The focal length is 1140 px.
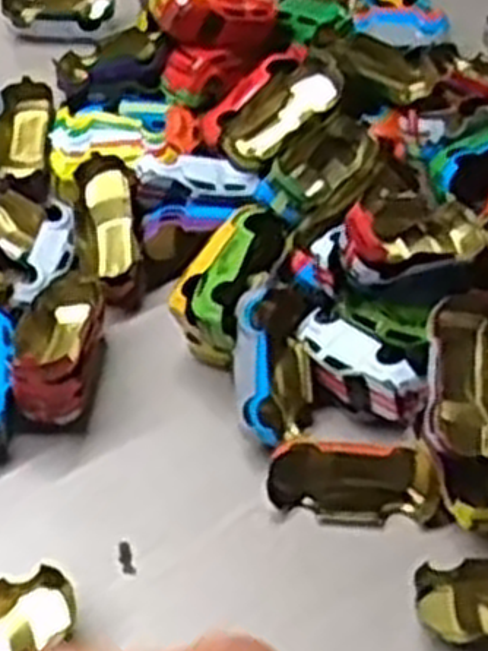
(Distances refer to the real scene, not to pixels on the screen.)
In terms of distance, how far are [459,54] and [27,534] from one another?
34.9cm

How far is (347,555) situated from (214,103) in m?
0.248

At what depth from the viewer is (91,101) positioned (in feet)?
1.954

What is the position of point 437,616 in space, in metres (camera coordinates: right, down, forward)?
(0.069, 0.104, 0.423)

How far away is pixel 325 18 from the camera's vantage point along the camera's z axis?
0.584 meters

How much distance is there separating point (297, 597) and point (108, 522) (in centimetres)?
7.8

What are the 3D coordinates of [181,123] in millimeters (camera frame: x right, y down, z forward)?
(-32, -102, 571)

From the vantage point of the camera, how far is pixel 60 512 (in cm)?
45.0

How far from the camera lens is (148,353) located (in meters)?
0.508

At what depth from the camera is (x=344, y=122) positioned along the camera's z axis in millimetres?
558

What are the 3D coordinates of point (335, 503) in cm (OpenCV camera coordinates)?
(3.6, 7.0, 46.1)

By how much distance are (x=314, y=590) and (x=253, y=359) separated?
0.092m

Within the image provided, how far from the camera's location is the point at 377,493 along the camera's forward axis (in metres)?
0.461

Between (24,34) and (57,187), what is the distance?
0.494 feet

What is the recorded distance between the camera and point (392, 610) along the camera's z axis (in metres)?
0.431

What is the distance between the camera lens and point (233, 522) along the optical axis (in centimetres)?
44.9

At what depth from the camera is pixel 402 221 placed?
495 millimetres
